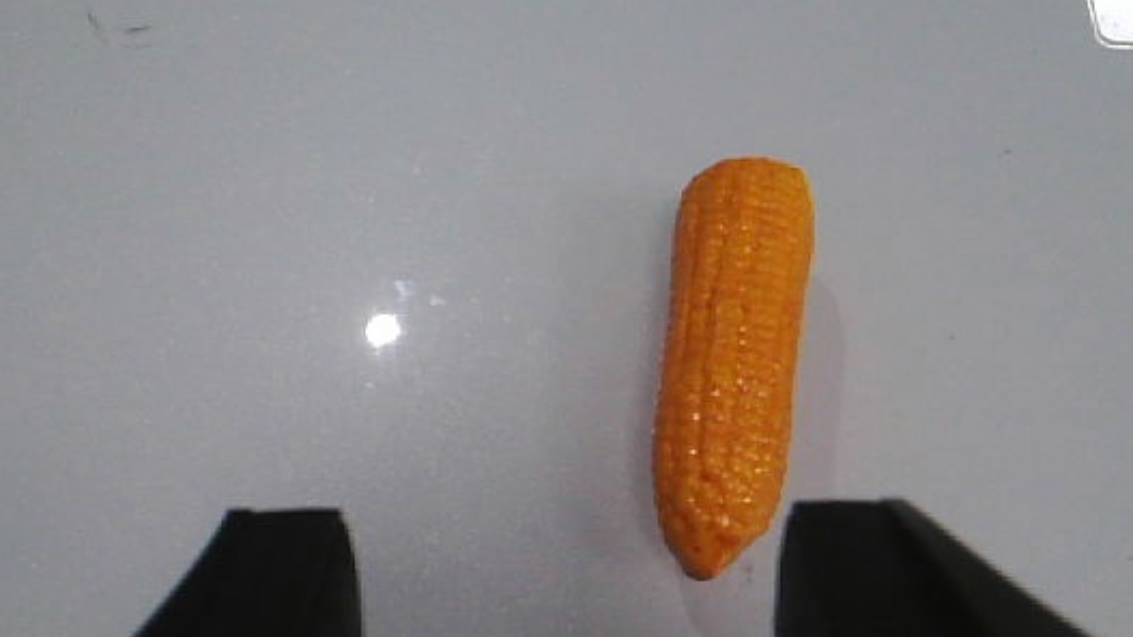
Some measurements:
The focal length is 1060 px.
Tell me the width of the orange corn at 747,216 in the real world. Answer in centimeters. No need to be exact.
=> 4cm
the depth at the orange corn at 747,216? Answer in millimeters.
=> 328mm
